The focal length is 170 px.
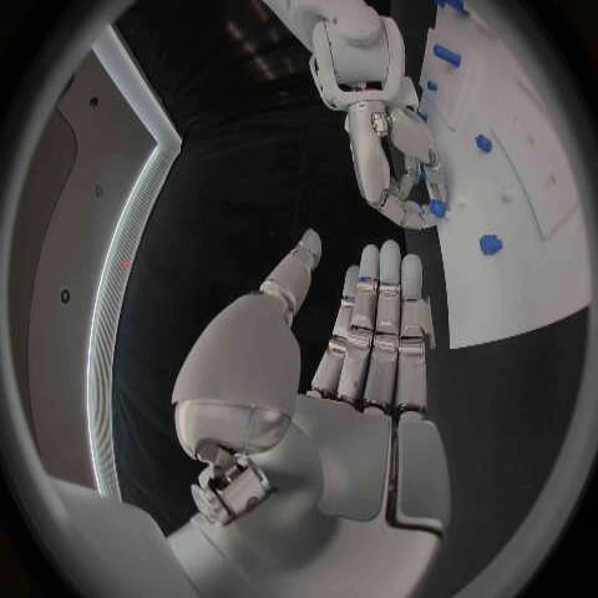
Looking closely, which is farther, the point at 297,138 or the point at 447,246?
the point at 297,138

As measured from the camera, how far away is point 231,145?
3.233ft

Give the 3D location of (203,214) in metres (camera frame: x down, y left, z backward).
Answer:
(-0.393, 0.575, -0.842)

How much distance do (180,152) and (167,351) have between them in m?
1.519

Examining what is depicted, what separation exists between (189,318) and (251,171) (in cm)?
72.8

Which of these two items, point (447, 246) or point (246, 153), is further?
point (246, 153)

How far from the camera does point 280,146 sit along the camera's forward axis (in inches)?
34.20

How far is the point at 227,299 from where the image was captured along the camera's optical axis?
0.680 m

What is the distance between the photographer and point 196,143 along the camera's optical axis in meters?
1.130

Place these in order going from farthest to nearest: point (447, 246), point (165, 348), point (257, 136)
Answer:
point (257, 136) > point (165, 348) > point (447, 246)

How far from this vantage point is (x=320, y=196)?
2.323 feet

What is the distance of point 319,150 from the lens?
79.1 cm

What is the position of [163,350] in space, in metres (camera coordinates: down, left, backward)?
(0.213, 0.717, -0.684)

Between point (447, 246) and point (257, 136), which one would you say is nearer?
point (447, 246)

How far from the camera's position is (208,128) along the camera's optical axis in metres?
1.119

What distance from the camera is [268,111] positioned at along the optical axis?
1015 millimetres

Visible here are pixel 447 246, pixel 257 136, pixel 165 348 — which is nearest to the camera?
pixel 447 246

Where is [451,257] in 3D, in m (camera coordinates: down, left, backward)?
(-0.050, -0.223, -0.193)

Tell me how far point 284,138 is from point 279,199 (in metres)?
0.443

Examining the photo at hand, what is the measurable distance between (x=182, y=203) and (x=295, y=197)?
32.63 inches

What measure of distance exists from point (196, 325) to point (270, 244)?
45.2 cm

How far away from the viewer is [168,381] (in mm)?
640

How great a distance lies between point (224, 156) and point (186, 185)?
0.340 m
